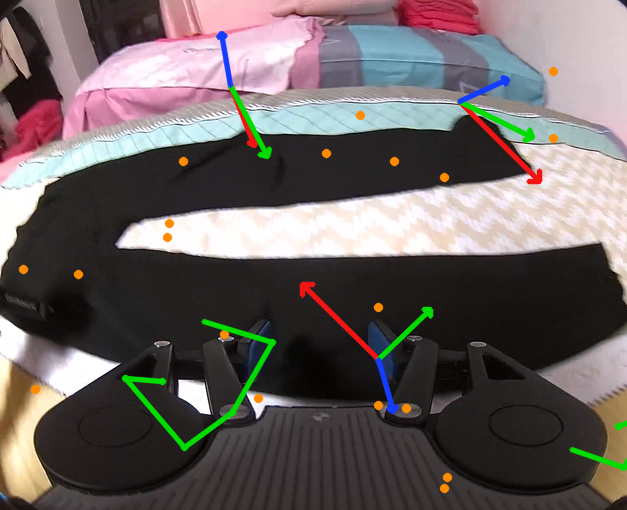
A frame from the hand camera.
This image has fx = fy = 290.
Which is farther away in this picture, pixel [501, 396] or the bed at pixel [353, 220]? The bed at pixel [353, 220] lies farther out.
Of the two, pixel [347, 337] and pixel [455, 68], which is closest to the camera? Pixel [347, 337], I think.
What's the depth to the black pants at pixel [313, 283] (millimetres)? About 204 millimeters.
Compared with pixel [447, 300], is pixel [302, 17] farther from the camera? Yes.
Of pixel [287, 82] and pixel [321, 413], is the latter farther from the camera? No.
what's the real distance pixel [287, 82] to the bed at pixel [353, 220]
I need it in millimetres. Approximately 695 millimeters.
